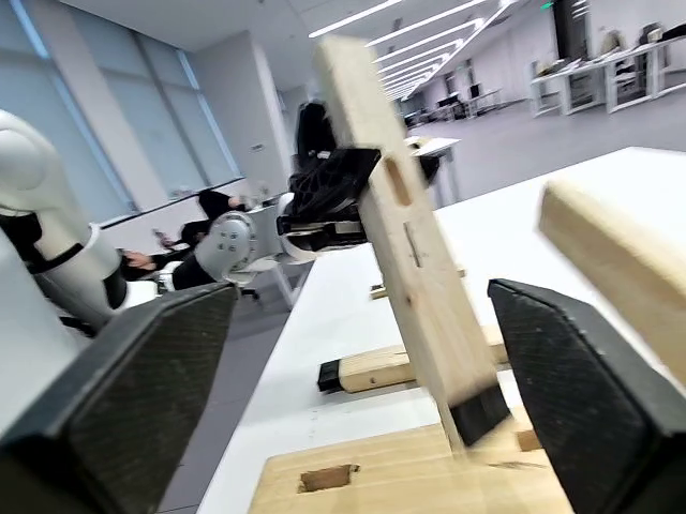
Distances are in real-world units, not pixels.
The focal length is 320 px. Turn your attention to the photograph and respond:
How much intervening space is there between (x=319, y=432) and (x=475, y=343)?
193 mm

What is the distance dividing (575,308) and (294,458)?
0.23 metres

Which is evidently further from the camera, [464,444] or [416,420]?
[416,420]

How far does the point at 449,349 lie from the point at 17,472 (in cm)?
13.7

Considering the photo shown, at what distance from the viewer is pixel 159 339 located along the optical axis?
6.5 cm

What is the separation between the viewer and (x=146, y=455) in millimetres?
61

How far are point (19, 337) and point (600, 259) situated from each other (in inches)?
14.50

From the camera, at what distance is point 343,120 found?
0.18 metres

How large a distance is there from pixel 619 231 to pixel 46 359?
1.228 feet

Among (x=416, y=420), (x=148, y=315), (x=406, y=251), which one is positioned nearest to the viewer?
(x=148, y=315)

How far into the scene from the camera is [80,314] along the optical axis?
1.049 ft

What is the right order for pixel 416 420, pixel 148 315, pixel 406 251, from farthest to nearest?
pixel 416 420, pixel 406 251, pixel 148 315

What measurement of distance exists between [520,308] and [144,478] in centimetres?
8.9

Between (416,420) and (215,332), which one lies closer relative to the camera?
(215,332)

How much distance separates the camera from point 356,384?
0.30 meters

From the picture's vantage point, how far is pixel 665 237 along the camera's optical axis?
0.341 ft

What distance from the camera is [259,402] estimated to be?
348mm

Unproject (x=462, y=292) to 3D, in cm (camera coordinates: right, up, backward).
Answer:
(5.3, -1.0, -15.8)

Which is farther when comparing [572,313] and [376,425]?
[376,425]

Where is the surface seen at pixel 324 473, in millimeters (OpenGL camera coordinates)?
(-20, -134, -216)

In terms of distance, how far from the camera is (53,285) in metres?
0.30

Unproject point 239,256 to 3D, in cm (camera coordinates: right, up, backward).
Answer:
(-10.3, 1.4, -29.3)

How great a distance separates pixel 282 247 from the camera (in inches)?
11.56
